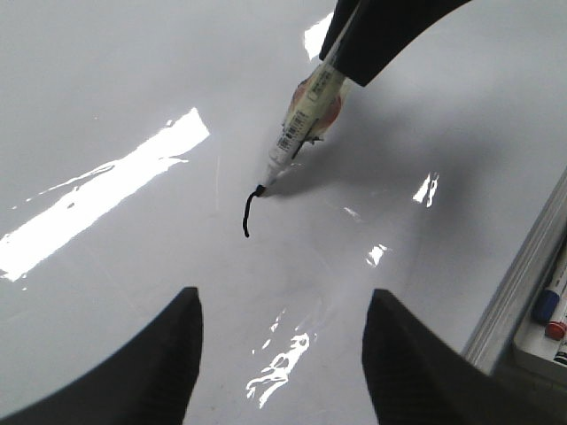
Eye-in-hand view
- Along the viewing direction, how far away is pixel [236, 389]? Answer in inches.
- 8.1 in
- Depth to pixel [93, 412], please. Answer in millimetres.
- 62 mm
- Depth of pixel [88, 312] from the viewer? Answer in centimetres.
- 20.5 cm
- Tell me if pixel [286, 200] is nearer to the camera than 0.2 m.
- no
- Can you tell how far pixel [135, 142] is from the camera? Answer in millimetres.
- 249 mm
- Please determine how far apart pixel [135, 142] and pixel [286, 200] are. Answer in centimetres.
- 9.2 cm
